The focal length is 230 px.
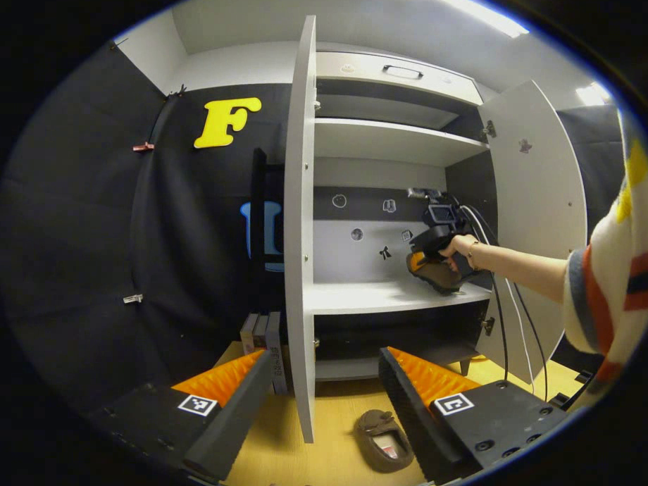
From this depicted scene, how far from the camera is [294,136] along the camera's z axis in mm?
170

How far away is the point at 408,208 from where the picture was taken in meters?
0.719

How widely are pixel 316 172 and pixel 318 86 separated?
31.4 cm

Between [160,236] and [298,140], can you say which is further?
[160,236]

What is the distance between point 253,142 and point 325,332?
85.2 cm

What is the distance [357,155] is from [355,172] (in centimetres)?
7.1

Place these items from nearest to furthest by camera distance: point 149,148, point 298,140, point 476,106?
1. point 298,140
2. point 476,106
3. point 149,148

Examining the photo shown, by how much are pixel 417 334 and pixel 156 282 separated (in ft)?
3.257

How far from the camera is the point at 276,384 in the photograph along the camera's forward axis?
47.9cm

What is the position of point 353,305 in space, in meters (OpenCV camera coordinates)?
(0.063, 0.152, 0.462)

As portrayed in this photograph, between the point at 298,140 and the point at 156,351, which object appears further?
the point at 156,351

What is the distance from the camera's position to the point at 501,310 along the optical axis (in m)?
0.390

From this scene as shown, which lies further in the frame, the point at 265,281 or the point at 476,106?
the point at 265,281

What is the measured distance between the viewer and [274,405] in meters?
0.429

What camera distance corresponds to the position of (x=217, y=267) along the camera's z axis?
2.567ft

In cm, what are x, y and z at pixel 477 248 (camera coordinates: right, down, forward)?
(28.3, 1.0, 34.5)

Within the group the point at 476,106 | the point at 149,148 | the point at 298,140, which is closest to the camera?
the point at 298,140

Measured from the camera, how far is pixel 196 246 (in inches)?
29.75

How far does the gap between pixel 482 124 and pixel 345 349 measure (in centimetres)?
82.9

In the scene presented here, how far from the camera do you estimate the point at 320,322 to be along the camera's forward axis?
70.1 centimetres

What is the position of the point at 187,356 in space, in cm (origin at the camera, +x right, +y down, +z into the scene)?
(-59.8, 56.1, 73.0)

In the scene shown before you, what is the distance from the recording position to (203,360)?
75.2cm

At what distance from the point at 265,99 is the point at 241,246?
0.767 m
